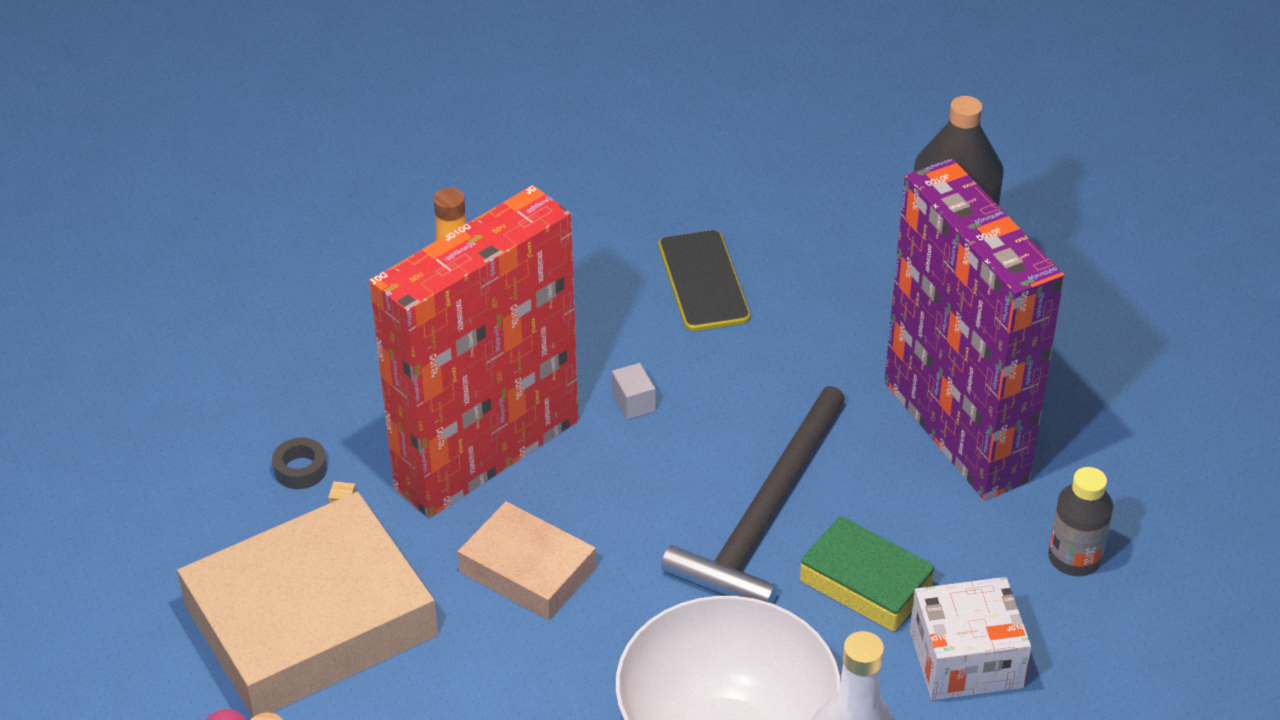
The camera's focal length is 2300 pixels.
[INFO] the block at pixel (633, 391) distance from lens: 2.33m
[INFO] pixel (1081, 253) vs the box at pixel (307, 604) farther: pixel (1081, 253)
[INFO] pixel (477, 395) depth estimate: 2.20m
[INFO] camera range to the hammer at pixel (757, 514): 2.23m
